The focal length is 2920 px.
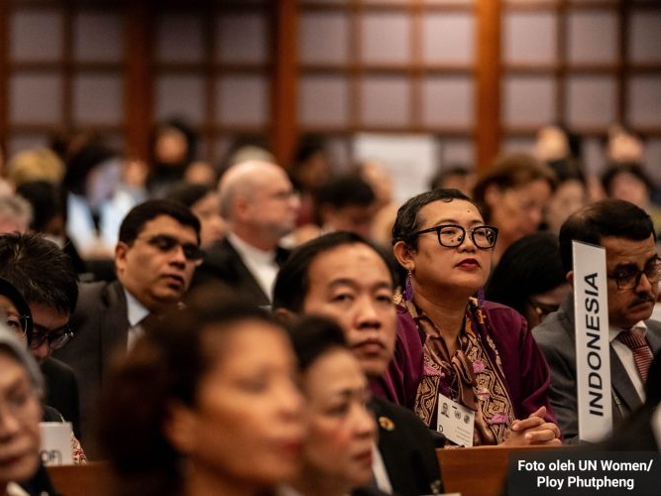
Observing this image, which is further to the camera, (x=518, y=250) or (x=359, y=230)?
(x=359, y=230)

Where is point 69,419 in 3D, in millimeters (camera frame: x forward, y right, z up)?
(9494, -848, -556)

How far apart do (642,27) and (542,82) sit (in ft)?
3.09

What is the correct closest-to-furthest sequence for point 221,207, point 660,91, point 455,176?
point 221,207 < point 455,176 < point 660,91

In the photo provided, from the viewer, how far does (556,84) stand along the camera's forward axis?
24.2m

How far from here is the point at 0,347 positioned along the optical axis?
5921mm

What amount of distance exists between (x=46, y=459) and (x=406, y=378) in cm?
172

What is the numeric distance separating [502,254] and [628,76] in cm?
1291

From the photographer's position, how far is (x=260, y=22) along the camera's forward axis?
24.3 meters

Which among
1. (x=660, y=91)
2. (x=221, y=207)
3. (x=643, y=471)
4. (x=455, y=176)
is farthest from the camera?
(x=660, y=91)

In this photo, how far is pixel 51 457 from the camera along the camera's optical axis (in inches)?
300

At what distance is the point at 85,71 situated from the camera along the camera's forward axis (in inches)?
963

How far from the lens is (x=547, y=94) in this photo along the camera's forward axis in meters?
24.2

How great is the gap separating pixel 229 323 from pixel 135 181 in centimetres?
1678

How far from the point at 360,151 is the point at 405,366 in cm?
1490

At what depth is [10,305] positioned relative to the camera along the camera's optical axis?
845 cm

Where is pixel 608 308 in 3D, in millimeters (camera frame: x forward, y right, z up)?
(9984, 951, -205)

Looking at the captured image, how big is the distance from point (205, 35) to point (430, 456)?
56.0 ft

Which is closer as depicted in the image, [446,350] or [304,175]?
[446,350]

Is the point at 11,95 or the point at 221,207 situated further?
the point at 11,95

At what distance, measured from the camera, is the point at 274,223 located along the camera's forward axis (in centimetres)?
1519

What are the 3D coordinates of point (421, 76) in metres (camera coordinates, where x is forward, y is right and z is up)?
(24.33, 0.76, 1.42)

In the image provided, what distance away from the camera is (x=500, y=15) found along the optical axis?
23.9m
